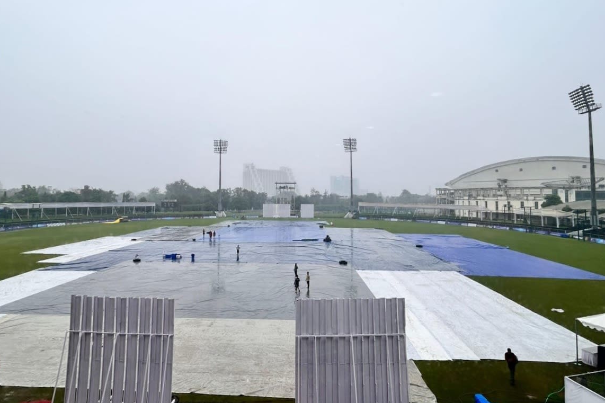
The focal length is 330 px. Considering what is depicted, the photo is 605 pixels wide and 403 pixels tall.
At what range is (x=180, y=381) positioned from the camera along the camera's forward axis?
874 centimetres

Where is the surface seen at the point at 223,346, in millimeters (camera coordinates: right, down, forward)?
(-2727, 4968, 11046)

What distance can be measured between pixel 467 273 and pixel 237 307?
16.2m

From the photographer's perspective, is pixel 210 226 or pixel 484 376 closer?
pixel 484 376

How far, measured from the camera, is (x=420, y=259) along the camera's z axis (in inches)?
1092

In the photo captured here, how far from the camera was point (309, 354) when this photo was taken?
22.1 ft

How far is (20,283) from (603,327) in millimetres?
26516

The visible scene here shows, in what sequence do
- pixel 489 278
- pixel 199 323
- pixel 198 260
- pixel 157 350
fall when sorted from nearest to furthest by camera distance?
1. pixel 157 350
2. pixel 199 323
3. pixel 489 278
4. pixel 198 260

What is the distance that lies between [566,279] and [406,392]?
2043 centimetres

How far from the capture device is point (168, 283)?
63.2 ft

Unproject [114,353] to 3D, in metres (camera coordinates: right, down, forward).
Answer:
(-3.92, 3.17, 6.61)

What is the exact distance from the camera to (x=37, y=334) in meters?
11.7

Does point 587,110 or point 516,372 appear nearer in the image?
point 516,372

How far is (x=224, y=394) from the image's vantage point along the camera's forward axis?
817cm

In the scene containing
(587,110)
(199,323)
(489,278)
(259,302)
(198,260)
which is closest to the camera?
(199,323)

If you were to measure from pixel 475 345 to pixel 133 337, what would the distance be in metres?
10.9

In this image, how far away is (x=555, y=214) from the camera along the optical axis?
5452 cm

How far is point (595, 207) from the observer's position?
142 feet

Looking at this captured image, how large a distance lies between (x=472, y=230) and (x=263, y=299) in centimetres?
4862

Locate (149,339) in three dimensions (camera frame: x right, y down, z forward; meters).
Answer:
(-3.17, 2.87, 6.61)

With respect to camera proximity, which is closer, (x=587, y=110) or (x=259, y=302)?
(x=259, y=302)

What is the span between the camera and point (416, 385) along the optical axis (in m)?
8.82

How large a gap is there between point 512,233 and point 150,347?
5458 centimetres
